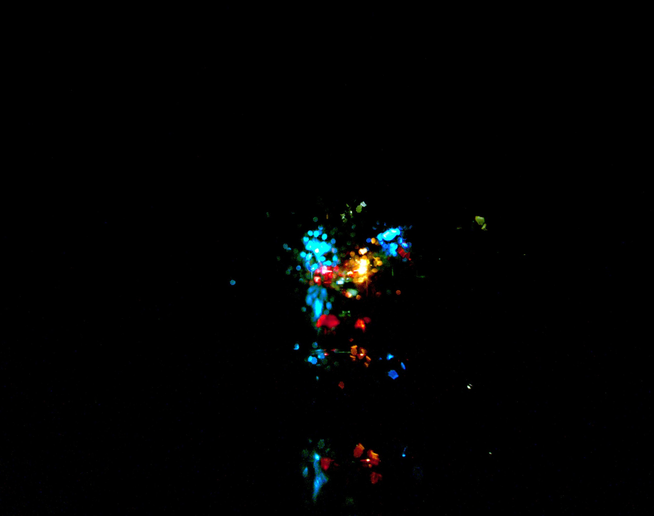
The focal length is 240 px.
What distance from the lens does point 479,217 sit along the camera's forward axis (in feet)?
21.2

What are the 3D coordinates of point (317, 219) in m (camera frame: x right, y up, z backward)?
(-2.49, 6.35, -42.41)

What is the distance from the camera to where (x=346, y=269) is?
365 inches

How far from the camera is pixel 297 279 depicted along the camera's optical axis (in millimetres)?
17827

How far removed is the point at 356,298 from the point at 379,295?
2.90ft

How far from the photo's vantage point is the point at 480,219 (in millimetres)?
6529

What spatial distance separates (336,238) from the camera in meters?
41.8

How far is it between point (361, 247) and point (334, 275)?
106 ft

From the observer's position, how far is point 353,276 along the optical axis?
9.17 metres

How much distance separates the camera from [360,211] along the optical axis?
41.4 m

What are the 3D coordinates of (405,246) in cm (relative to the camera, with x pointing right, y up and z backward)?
(1413, 197, -4671)

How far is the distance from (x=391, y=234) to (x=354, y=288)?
107 ft

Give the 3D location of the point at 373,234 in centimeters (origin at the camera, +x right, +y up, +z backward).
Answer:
(695, 367, -4060)

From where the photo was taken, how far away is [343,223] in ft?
136

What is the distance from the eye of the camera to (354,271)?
9240 mm
